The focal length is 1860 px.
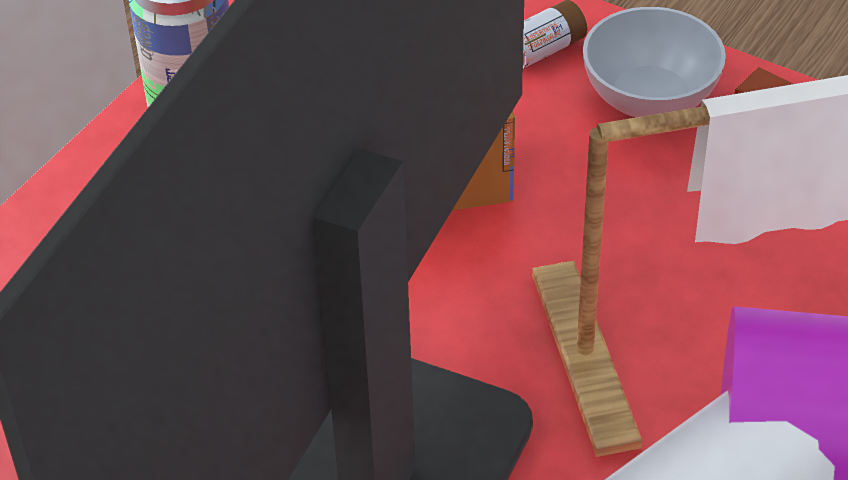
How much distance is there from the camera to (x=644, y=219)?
4.351 feet

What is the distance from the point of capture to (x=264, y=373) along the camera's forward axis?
94.9 cm

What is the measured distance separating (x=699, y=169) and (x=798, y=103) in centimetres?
8.1

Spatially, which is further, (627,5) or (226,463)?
(627,5)

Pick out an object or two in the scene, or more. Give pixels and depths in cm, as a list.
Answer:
- bowl [653,60]: 143.2 cm

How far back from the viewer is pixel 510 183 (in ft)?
4.351

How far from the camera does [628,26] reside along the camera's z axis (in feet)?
4.674

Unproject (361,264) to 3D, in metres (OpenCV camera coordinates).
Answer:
(-0.032, 0.013, 0.958)

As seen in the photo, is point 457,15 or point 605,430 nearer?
point 457,15

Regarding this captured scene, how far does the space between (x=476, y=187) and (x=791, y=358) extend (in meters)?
0.563

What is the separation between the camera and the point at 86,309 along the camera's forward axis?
74.5 cm

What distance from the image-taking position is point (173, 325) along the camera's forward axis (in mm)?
828

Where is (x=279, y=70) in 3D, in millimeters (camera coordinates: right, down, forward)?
(-67, -78, 854)

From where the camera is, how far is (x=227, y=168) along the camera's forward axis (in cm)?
83.2

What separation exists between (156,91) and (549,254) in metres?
0.315

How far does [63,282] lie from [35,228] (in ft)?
2.064

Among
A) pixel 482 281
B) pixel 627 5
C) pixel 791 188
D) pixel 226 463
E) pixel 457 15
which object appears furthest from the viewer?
pixel 627 5

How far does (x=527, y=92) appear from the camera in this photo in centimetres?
142.1
